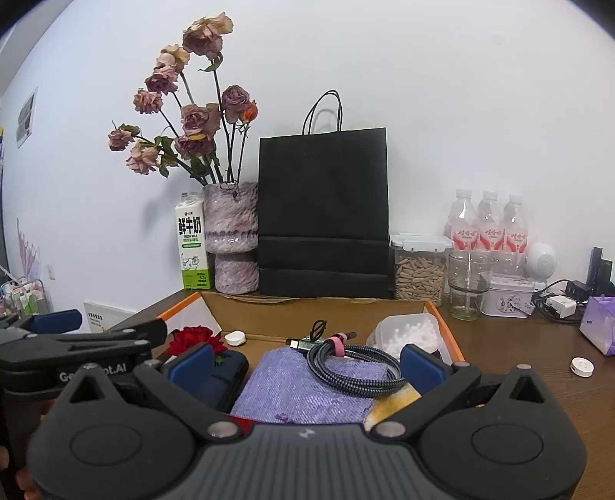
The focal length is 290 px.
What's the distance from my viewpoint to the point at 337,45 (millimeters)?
I'd say 497 mm.
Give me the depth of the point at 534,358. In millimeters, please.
It's about 301 mm away.
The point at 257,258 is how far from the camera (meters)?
0.631 m from the camera.
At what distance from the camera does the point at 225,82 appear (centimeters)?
It's roughly 59.2 cm from the lens.
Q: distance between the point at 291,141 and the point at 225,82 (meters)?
About 0.315 m.
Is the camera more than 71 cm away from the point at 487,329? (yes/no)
no
